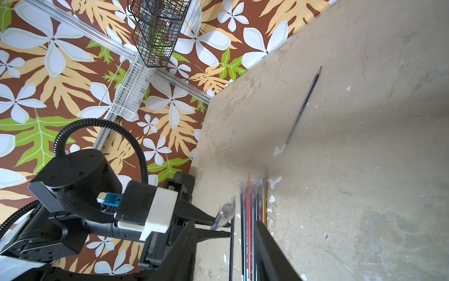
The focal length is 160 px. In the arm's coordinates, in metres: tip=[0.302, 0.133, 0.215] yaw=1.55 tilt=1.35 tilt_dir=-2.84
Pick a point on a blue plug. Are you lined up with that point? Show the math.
Blue plug: at (110, 199)
Going straight down, the gripper lands at: (368, 260)
Offset right in the picture ≈ -0.093 m
Offset up in the picture ≈ 0.032 m
Picture right, in the arm's axes = (cos(yaw), sin(yaw)) = (cos(1.55), sin(1.55)) = (0.021, 1.000)
Picture up, in the arm's axes = (-sin(yaw), cos(yaw)) = (-1.000, 0.021)
Move = offset right · picture right + offset up · picture up = -0.093 · (0.021, 1.000) + 0.032 · (-1.000, 0.021) = (-0.034, -0.092) m
Goal = tip + move = (0.302, 0.133) + (-0.034, -0.092) = (0.268, 0.041) m
Length of the move = √((-0.034)² + (-0.092)²) = 0.098 m
Lined up (within 0.02 m)? 0.098 ≥ 0.02, so no
